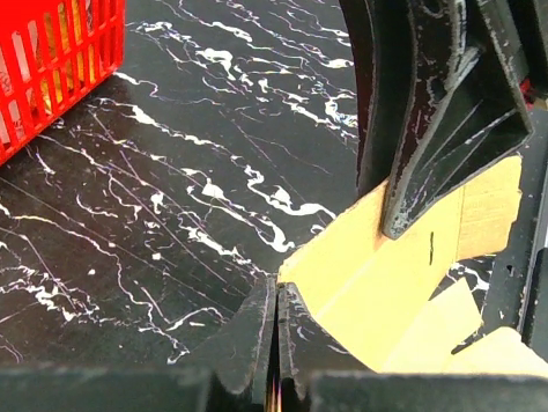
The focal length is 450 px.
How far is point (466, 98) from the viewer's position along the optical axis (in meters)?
0.191

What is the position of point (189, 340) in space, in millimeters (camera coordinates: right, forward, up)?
(-61, 319, -97)

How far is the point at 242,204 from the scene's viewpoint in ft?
1.304

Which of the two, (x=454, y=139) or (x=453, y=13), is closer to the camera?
(x=453, y=13)

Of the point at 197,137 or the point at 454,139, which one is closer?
the point at 454,139

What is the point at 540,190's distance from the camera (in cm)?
48.3

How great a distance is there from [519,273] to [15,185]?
45.8 centimetres

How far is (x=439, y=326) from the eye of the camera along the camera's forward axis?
1.063 feet

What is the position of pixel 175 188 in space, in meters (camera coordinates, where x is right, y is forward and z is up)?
(-0.086, 0.396, 0.015)

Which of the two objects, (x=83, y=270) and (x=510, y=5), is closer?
(x=510, y=5)

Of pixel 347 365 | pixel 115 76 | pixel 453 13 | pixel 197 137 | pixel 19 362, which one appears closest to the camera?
pixel 347 365

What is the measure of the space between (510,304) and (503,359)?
0.261ft

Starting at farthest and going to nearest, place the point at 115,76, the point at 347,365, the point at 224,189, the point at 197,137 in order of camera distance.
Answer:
the point at 115,76 > the point at 197,137 > the point at 224,189 > the point at 347,365

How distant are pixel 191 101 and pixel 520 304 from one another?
36.9cm

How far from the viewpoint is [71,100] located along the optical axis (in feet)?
1.345

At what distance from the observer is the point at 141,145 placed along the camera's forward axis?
0.418 meters

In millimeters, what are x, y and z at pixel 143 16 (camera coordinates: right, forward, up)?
(-149, 531, 216)

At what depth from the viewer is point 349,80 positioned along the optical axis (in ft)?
1.725

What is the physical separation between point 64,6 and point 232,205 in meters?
0.198

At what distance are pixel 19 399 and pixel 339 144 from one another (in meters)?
0.446

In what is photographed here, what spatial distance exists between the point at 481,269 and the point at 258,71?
1.014 ft

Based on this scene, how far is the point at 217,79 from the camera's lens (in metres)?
0.488

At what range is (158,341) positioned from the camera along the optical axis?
0.315 m
